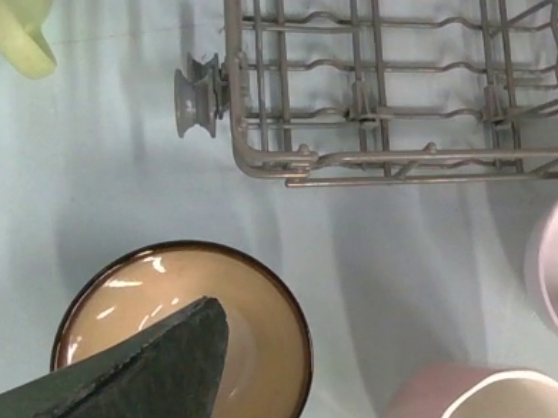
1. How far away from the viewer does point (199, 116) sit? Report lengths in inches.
10.9 inches
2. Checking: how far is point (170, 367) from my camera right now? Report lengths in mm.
120 millimetres
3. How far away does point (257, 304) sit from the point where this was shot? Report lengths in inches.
12.2 inches
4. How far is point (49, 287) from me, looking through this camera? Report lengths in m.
0.349 metres
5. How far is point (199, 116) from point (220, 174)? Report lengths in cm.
8.8 centimetres
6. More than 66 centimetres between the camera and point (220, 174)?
No
